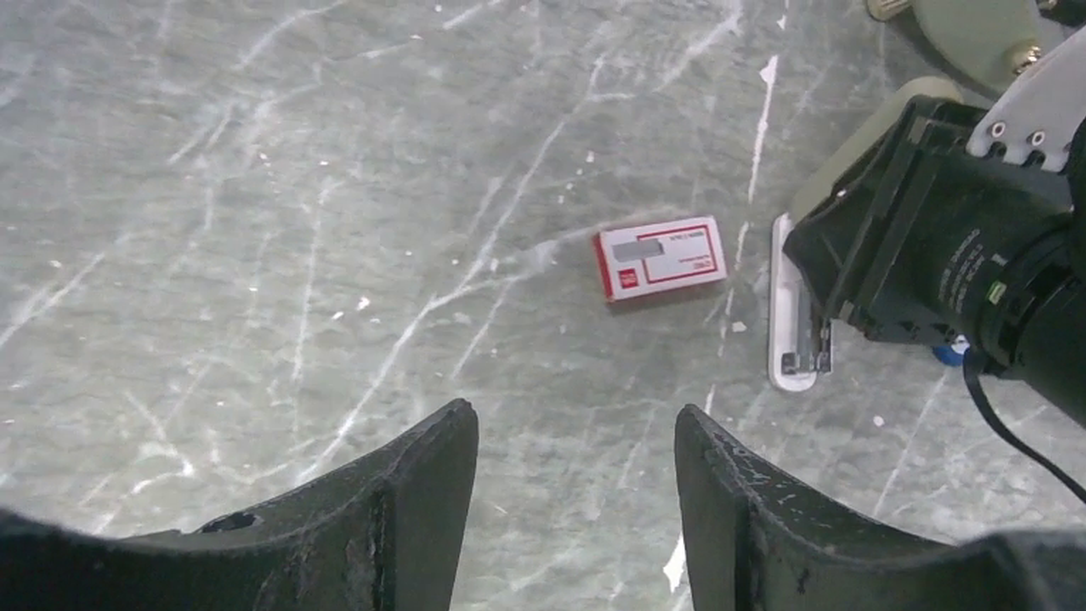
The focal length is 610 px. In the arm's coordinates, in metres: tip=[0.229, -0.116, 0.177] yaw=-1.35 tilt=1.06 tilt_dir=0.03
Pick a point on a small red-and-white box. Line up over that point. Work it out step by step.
Small red-and-white box: pixel (657, 258)
Going straight down, the gripper lands at: (479, 422)
Gap right in the picture ≈ 0.089 m
Gap up in the picture ≈ 0.088 m
Picture right, in the arm's axes = (cos(yaw), sin(yaw)) = (cos(-1.35), sin(-1.35)) = (0.219, -0.976)
Picture up, in the arm's axes = (-sin(yaw), cos(yaw)) = (0.976, 0.219)
Move = gap right × picture right + gap up × picture up = 0.089 × (0.219, -0.976) + 0.088 × (0.976, 0.219) = (0.105, -0.068) m
Target = tip + move = (0.229, -0.116) + (0.105, -0.068) = (0.334, -0.184) m
Distance to move = √(0.105² + (-0.068)²) = 0.125 m
Already lined up (within 0.02 m)? 0.125 ≥ 0.02, so no
